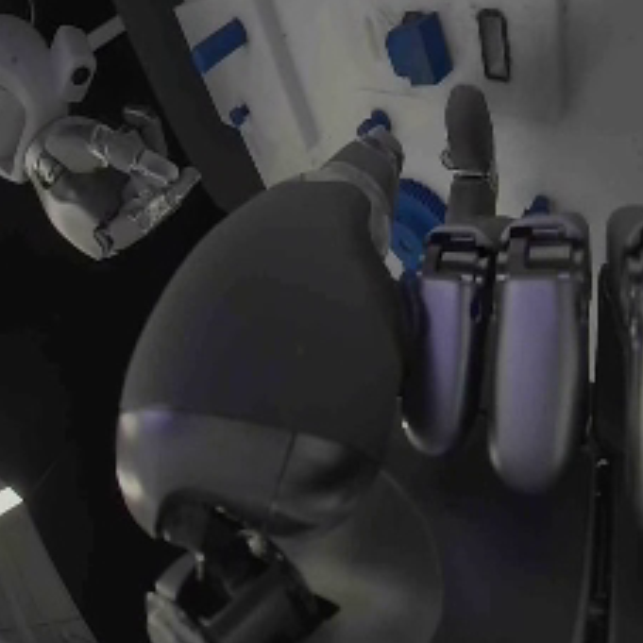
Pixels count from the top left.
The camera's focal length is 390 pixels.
[request] Estimate depth: the point at (318, 1). Roughly is fine.
[reply] Approximately 17 centimetres.
[request] What is the distance between the camera and the point at (565, 94)? Roughly is fine.
[reply] Approximately 11 centimetres.
[request] Ranking the point at (230, 49) and the point at (443, 7) by distance from the camera, which comes out farther?
[reply] The point at (230, 49).
[request] Looking at this photo, what's the depth of the point at (352, 97)? Roughly is fine.
[reply] Approximately 20 centimetres.
[request] What's the z-distance of the point at (471, 43) from the camera? Roughly is fine.
[reply] Approximately 12 centimetres.
[request] What is the depth value of the point at (321, 92)? Roughly is fine.
[reply] Approximately 22 centimetres.
